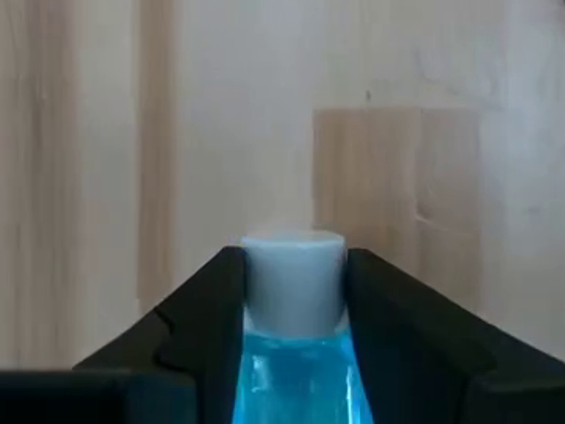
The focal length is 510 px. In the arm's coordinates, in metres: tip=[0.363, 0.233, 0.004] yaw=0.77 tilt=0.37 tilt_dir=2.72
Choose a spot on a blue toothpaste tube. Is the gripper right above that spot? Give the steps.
Blue toothpaste tube: at (293, 359)
Spot straight below the gripper: (296, 268)
Error right in the picture ≈ 0.000 m
Error up in the picture ≈ -0.019 m
Picture right, in the arm's axes = (cos(yaw), sin(yaw)) = (cos(0.77), sin(0.77)) = (0.718, 0.696)
Picture up, in the arm's axes = (-sin(yaw), cos(yaw)) = (-0.696, 0.718)
Move = error right * picture right + error up * picture up = 0.000 * (0.718, 0.696) + (-0.019) * (-0.696, 0.718) = (0.013, -0.014) m
Goal = tip + move = (0.363, 0.233) + (0.013, -0.014) = (0.376, 0.219) m
Distance to move = sqrt(0.013^2 + (-0.014)^2) = 0.019 m
Lined up (within 0.02 m)? 0.019 < 0.02, so yes
